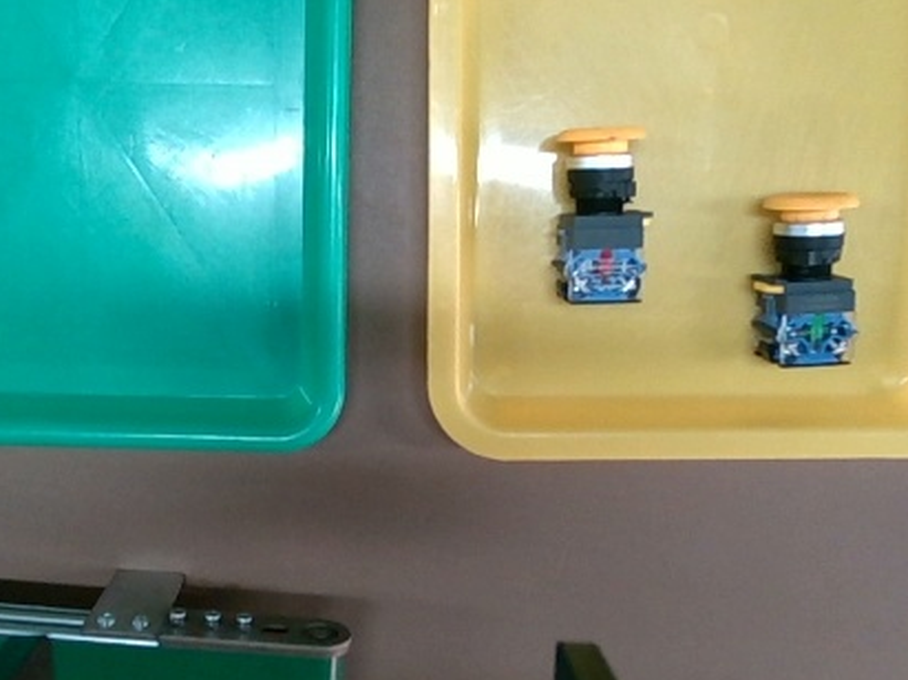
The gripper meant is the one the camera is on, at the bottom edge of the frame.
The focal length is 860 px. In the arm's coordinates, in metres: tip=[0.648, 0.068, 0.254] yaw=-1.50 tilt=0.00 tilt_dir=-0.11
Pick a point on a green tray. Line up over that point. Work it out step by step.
Green tray: pixel (60, 34)
Going straight down, the gripper lands at: (339, 422)
Offset right in the image ~ -0.126 m
Offset up in the image ~ 0.180 m
Image right, in the arm's axes = (cos(yaw), sin(yaw)) = (cos(-1.50), sin(-1.50)) = (0.071, -0.997)
Image up, in the arm's axes = (-sin(yaw), cos(yaw)) = (0.997, 0.071)
Move = offset right * image right + offset up * image up = -0.126 * (0.071, -0.997) + 0.180 * (0.997, 0.071) = (0.171, 0.138) m
Goal = tip + move = (0.648, 0.068) + (0.171, 0.138) = (0.819, 0.206) m
Length of the move = sqrt(0.171**2 + 0.138**2) = 0.220 m
Lined up to begin with (within 0.02 m)? 0.220 >= 0.02, so no
